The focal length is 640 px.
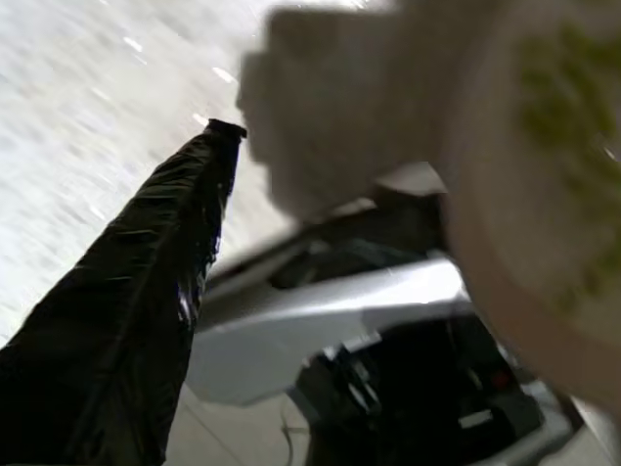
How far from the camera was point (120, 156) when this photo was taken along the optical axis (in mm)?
178

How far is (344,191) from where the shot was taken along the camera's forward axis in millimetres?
188

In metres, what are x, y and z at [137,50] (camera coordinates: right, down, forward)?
(-0.043, -0.047, 0.165)

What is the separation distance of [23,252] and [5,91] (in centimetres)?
5.0

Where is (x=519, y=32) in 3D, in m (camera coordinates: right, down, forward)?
(0.054, -0.052, 0.159)

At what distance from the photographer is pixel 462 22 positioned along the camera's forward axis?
15.9 cm

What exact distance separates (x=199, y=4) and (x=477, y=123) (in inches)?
3.10

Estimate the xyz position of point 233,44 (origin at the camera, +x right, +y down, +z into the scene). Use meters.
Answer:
(-0.019, -0.049, 0.165)

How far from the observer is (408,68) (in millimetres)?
167

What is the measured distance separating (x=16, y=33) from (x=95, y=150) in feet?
0.112

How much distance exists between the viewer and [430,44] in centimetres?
16.3

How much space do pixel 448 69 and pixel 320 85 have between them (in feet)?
0.114

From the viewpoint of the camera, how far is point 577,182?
6.71 inches

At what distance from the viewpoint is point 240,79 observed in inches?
6.68

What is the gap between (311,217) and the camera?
0.638 feet

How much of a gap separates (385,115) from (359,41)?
22mm

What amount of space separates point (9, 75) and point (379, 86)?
9.6 cm

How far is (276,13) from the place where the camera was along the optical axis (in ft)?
0.527
